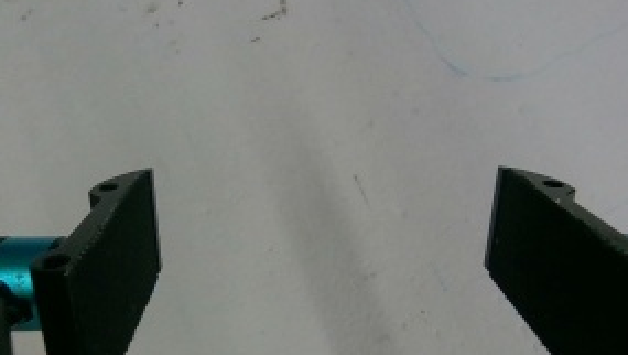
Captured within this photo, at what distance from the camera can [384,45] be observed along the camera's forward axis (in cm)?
24.0

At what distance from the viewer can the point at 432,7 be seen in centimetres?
24.3

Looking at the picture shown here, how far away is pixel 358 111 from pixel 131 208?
0.160 m

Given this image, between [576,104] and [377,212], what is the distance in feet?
0.352

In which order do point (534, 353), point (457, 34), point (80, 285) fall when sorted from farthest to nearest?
point (457, 34), point (534, 353), point (80, 285)

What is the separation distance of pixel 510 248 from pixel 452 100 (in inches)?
5.62

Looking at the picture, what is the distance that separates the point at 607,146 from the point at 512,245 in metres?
0.163

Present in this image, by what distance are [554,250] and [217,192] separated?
0.542 ft

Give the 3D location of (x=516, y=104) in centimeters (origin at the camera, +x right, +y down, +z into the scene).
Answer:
(9.6, -3.5, 23.6)

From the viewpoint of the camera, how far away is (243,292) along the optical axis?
0.221m

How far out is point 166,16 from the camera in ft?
0.788

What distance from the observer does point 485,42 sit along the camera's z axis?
9.46 inches

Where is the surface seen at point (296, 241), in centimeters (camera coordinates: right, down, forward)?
(-0.9, 3.0, 22.5)

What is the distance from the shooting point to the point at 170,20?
240mm

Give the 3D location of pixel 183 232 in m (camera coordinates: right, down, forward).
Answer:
(-0.062, 0.026, 0.225)

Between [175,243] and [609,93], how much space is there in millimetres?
218

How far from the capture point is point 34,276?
0.064 meters

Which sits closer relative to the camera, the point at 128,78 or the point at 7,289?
the point at 7,289

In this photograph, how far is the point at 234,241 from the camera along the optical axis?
8.84 inches

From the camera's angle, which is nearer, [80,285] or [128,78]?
[80,285]

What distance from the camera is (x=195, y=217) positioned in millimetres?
226

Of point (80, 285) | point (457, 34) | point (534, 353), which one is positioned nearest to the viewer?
point (80, 285)

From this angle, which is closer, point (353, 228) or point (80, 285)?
point (80, 285)
